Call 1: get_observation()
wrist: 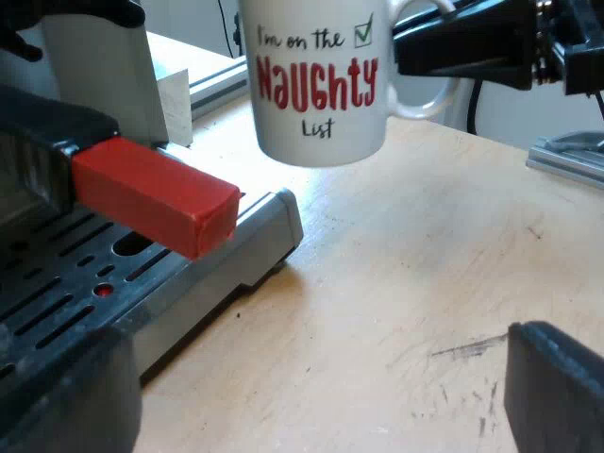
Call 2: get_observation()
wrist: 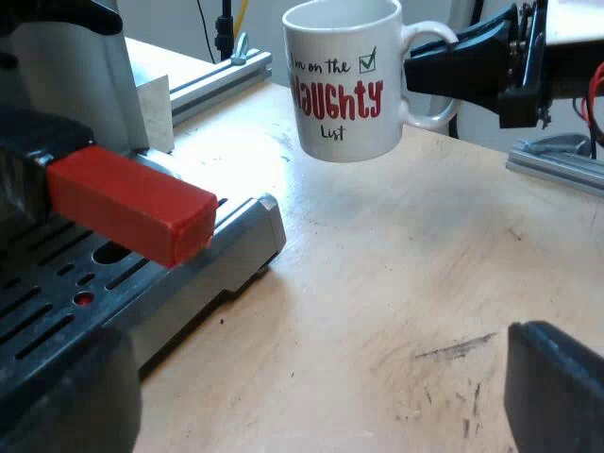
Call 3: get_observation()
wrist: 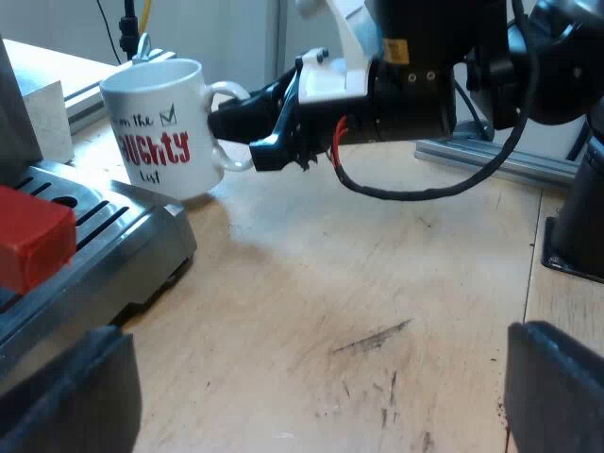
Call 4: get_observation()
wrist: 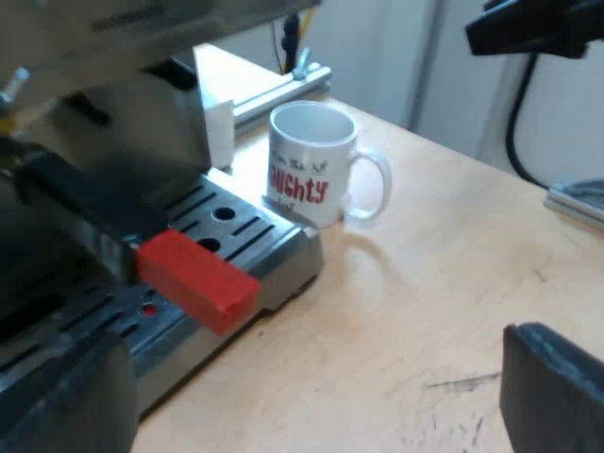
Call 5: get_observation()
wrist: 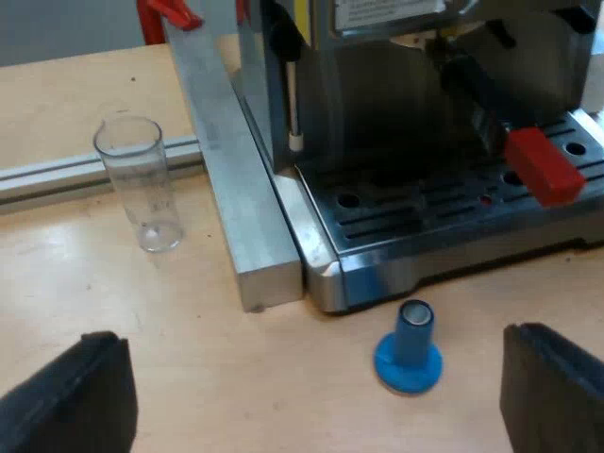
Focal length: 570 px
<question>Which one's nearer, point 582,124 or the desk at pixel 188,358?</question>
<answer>the desk at pixel 188,358</answer>
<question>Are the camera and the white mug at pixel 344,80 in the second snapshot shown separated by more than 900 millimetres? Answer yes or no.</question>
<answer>no</answer>
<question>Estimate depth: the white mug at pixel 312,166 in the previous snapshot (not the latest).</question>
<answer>503 millimetres</answer>
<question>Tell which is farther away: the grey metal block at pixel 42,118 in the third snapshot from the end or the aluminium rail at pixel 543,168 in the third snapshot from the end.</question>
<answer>the aluminium rail</answer>
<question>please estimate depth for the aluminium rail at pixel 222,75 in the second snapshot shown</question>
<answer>665 millimetres</answer>
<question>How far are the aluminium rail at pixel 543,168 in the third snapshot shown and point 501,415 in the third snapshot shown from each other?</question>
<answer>315 millimetres</answer>
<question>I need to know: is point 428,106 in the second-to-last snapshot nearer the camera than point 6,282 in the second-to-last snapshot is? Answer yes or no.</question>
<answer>no</answer>
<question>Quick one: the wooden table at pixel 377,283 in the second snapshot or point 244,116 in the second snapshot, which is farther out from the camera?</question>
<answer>point 244,116 in the second snapshot</answer>
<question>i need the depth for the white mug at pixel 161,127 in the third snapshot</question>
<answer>436 millimetres</answer>
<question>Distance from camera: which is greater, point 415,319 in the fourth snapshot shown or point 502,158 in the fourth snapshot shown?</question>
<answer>point 502,158 in the fourth snapshot shown</answer>
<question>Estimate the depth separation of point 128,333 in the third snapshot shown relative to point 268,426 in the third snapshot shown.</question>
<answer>49 millimetres</answer>
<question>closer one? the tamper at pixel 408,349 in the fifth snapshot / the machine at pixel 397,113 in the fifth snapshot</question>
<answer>the tamper</answer>
